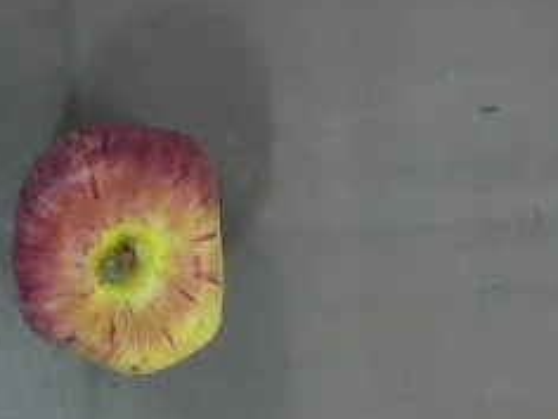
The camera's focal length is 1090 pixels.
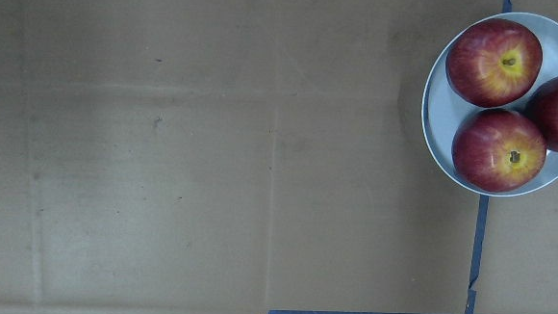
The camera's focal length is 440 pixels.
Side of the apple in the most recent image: right.
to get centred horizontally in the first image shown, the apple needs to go right.
